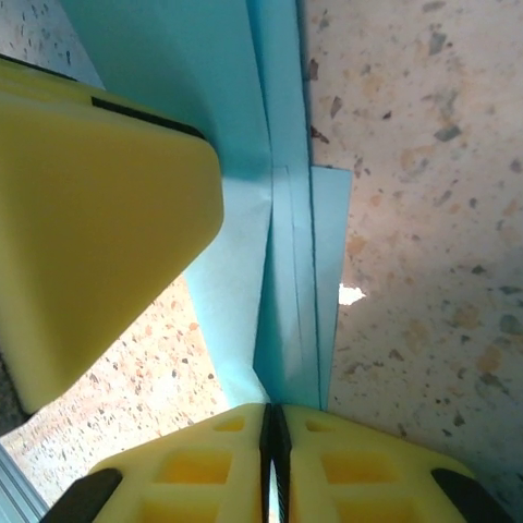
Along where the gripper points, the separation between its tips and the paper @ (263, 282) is 7 mm.
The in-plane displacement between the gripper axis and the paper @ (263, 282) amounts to 3 mm left and 31 mm up.
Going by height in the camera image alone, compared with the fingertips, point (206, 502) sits lower.
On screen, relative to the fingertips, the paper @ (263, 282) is higher.
